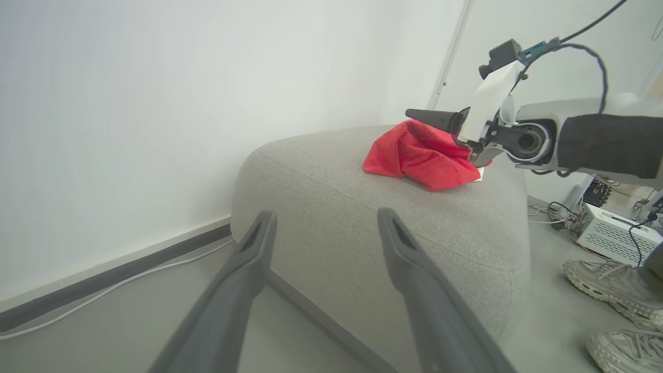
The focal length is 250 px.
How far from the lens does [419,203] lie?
0.398 metres

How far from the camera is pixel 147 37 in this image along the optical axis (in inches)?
16.14

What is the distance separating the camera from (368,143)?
0.610 m

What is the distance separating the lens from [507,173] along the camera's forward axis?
2.088 ft

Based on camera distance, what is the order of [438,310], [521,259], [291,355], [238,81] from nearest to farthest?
[438,310], [521,259], [291,355], [238,81]

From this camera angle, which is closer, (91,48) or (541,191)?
(91,48)

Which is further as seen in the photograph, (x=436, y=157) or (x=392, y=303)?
(x=436, y=157)

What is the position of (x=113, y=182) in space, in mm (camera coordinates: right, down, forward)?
(-425, -31, 473)

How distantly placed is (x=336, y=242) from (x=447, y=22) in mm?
1489

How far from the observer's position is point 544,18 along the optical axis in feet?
3.647

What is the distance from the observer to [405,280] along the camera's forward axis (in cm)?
8.1

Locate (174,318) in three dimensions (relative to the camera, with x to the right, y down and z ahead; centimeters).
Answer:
(-32.7, 25.0, 50.9)

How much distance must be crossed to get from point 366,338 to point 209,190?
523 millimetres

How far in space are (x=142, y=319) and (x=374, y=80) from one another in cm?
106.0

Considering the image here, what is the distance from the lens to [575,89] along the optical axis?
1.154 m

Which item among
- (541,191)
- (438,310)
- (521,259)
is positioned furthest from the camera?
(541,191)

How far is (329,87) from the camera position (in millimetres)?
835

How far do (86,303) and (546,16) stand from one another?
193.0 cm

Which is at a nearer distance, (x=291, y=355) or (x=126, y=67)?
(x=126, y=67)

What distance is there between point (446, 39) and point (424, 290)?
5.721ft

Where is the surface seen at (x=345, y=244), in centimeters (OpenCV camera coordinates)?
(2.0, 7.4, 40.4)

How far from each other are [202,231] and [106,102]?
0.392m

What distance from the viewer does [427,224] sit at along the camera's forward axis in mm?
369
